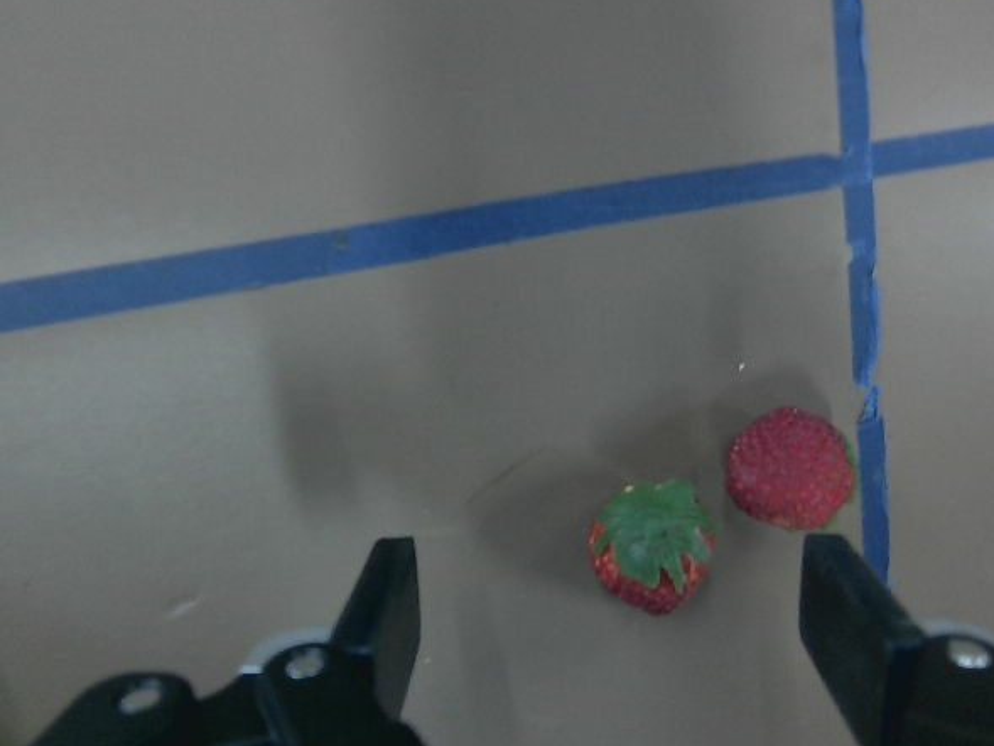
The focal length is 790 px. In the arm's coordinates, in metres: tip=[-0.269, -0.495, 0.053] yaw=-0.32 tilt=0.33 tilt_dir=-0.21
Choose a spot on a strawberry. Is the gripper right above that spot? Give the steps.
Strawberry: at (650, 540)
Spot straight below the gripper: (543, 500)
Error right in the picture ≈ 0.018 m
Error up in the picture ≈ -0.004 m
Picture right, in the arm's axes = (cos(yaw), sin(yaw)) = (cos(-0.32), sin(-0.32)) = (0.949, -0.315)
Picture up, in the arm's axes = (-sin(yaw), cos(yaw)) = (0.315, 0.949)
Move = error right * picture right + error up * picture up = 0.018 * (0.949, -0.315) + (-0.004) * (0.315, 0.949) = (0.016, -0.009) m
New position = tip + move = (-0.269, -0.495) + (0.016, -0.009) = (-0.253, -0.504) m
Distance to move = sqrt(0.016^2 + (-0.009)^2) = 0.018 m
Lined up (within 0.02 m)? 0.018 < 0.02, so yes
